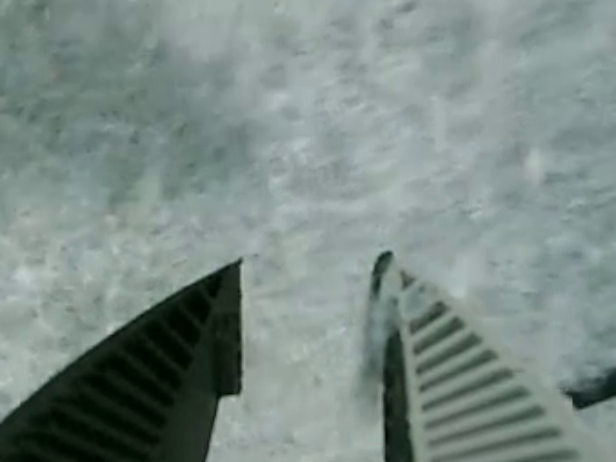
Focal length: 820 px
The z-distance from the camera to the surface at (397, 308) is 0.12 meters.
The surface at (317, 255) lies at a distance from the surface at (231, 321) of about 0.03 meters.
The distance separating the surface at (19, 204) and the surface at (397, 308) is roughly 0.07 meters.
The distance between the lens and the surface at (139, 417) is 0.10 meters.
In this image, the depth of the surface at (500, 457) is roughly 0.09 meters.
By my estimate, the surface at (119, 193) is 0.15 meters from the camera.
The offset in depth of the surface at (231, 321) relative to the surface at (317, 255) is -0.03 meters.
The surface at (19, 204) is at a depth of 0.15 meters.
